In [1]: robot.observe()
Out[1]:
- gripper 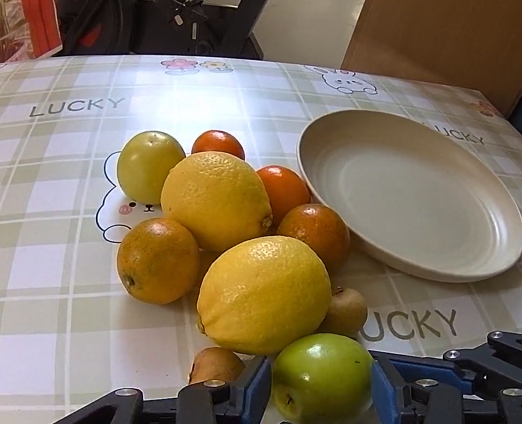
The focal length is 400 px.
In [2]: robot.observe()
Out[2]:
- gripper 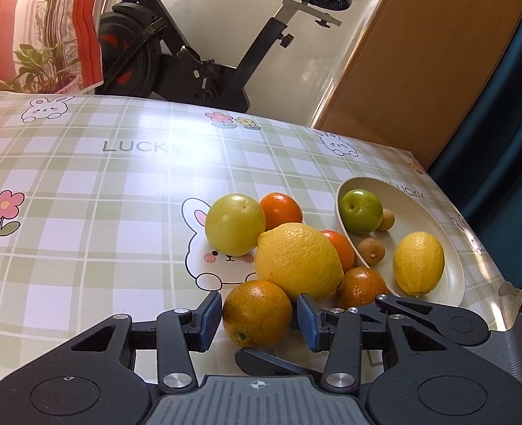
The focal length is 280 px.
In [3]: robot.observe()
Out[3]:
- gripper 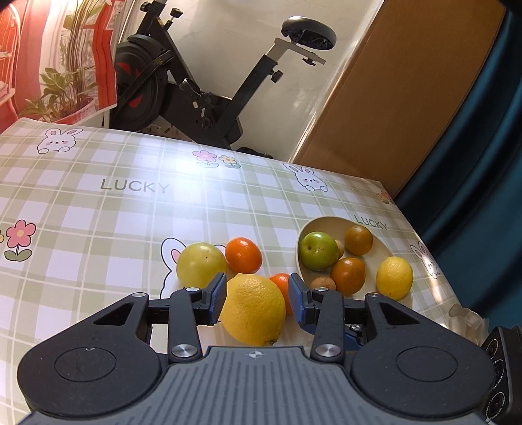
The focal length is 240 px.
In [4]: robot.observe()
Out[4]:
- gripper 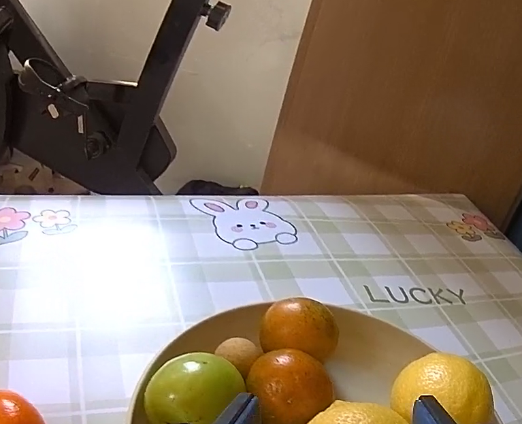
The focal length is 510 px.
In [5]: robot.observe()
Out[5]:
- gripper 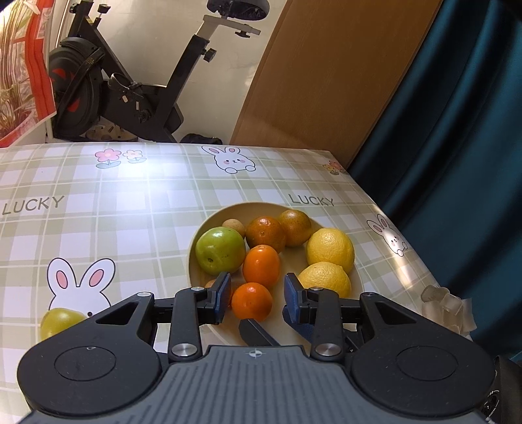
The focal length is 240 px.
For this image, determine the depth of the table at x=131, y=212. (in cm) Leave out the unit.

25.5

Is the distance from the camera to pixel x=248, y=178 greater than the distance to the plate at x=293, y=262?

Yep.

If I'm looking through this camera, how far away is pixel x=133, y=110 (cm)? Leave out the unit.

86.1

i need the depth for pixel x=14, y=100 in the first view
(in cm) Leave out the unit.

34.1

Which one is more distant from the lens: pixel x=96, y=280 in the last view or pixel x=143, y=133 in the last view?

pixel x=143, y=133 in the last view

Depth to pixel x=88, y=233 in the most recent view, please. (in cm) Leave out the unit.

21.3

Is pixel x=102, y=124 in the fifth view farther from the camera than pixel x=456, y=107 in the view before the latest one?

Yep.

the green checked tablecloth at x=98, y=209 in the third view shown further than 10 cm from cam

Yep.

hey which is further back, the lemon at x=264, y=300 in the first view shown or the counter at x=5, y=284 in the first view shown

counter

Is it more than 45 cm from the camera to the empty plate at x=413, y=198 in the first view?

Nope.

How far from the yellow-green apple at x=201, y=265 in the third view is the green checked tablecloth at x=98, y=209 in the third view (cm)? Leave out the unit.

14.9

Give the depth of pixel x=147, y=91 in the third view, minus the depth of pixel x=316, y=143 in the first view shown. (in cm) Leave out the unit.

60.5

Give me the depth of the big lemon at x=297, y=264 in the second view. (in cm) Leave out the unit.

17.2

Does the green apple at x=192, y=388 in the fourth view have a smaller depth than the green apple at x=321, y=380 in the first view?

Nope.

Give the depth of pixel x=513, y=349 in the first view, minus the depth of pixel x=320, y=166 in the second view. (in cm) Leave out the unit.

-23.2

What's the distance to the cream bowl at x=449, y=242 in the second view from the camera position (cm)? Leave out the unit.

31.3

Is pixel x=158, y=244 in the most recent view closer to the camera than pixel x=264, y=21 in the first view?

Yep.

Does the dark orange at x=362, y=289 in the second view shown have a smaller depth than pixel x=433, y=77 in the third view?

Yep.

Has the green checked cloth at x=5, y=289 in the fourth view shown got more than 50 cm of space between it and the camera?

Nope.

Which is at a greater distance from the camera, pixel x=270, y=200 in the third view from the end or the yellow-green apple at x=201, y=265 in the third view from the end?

pixel x=270, y=200 in the third view from the end

